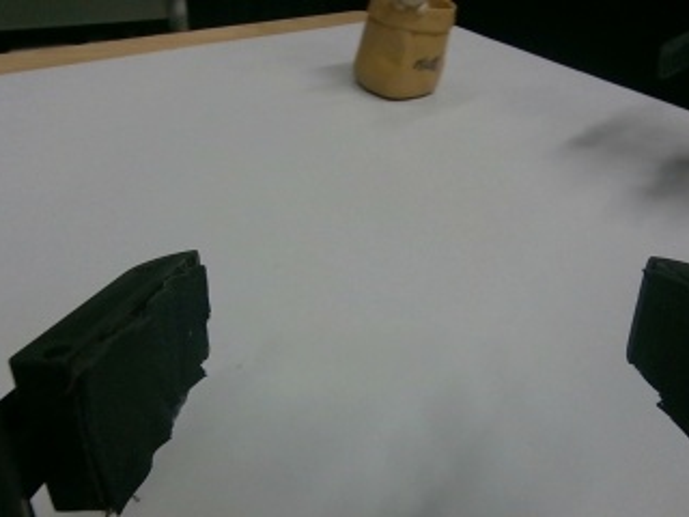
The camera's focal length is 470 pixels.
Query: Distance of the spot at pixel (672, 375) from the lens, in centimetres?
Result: Roughly 7.7 cm.
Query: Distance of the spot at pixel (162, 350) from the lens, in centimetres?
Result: Roughly 7.8 cm.
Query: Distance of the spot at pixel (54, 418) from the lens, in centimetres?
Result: Roughly 6.1 cm.
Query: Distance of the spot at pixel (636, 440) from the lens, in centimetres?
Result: Roughly 18.3 cm.
